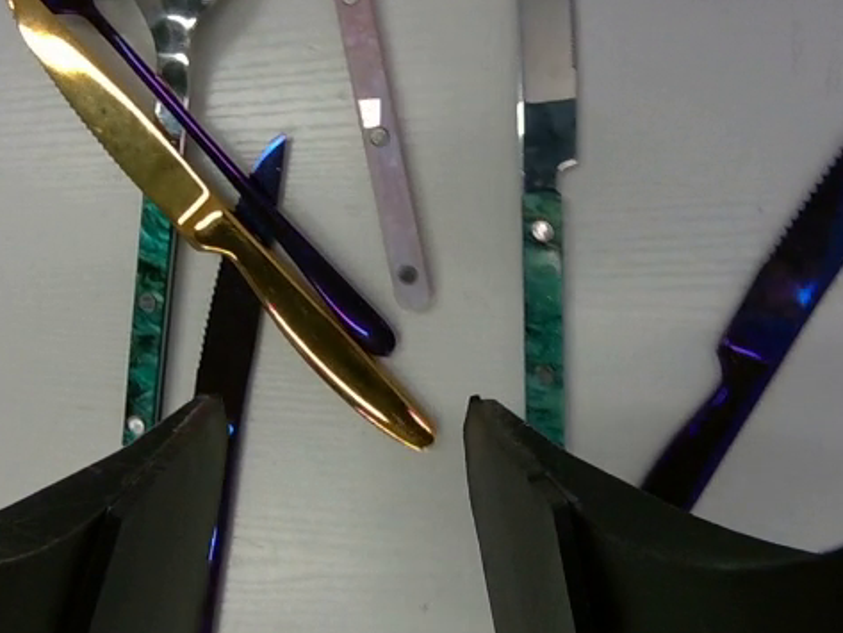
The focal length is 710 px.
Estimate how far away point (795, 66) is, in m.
0.207
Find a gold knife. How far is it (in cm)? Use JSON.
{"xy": [207, 218], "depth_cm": 23.7}
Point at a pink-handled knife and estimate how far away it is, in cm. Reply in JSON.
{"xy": [382, 139], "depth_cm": 22.9}
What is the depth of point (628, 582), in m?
0.061
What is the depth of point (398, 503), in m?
0.245
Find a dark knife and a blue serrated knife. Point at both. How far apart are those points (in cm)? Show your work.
Dark knife: pixel (232, 345), depth ≈ 24.8 cm
Blue serrated knife: pixel (793, 284), depth ≈ 21.2 cm
Offset across the image ≈ 17.7 cm
Depth offset = 24.8 − 21.2 = 3.6 cm
Total distance = √(offset across the image² + depth offset²) = √(17.7² + 3.6²) = 18.1 cm
